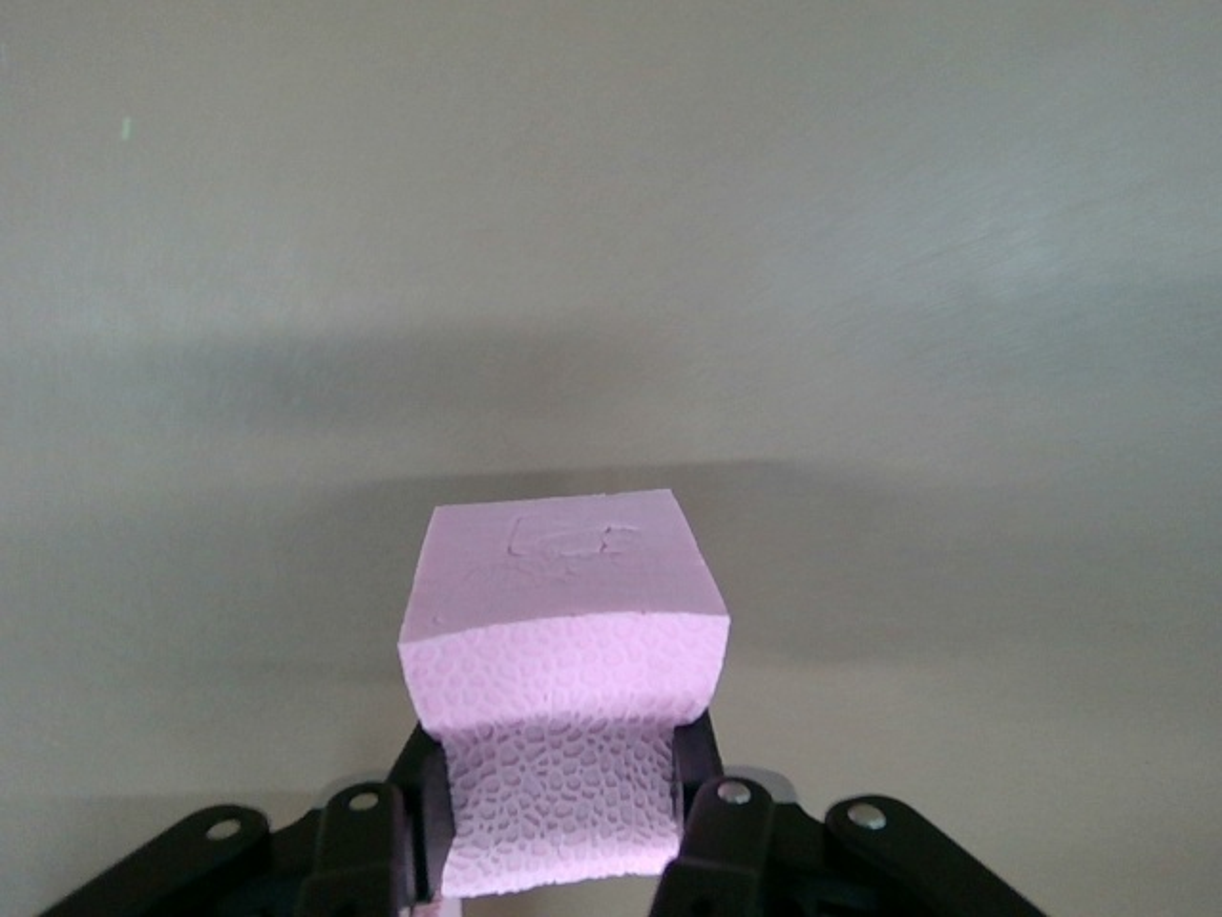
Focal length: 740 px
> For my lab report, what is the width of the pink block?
Around 55 mm
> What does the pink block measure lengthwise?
Around 79 mm
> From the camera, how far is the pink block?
Around 129 mm
